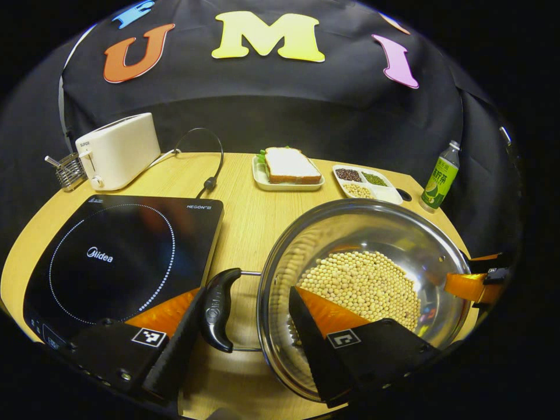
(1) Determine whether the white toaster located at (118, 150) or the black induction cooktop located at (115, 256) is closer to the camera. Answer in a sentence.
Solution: Measured from the camera, the closer of the white toaster located at (118, 150) and the black induction cooktop located at (115, 256) is the black induction cooktop.
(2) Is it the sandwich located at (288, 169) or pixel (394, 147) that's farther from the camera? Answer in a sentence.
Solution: Ranking the sandwich located at (288, 169) and pixel (394, 147) by depth, the farther comes out as pixel (394, 147).
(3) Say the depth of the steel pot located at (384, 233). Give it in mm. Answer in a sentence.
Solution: From the viewpoint of this photo, the steel pot located at (384, 233) is 224 mm away.
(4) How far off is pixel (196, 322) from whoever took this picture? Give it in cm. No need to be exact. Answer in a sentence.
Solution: Seen from the camera, pixel (196, 322) lies at a depth of 9 cm.
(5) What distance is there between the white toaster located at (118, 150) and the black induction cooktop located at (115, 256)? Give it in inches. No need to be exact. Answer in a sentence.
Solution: The straight-line distance between the white toaster located at (118, 150) and the black induction cooktop located at (115, 256) is 11 in.
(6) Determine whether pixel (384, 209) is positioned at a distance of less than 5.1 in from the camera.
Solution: no
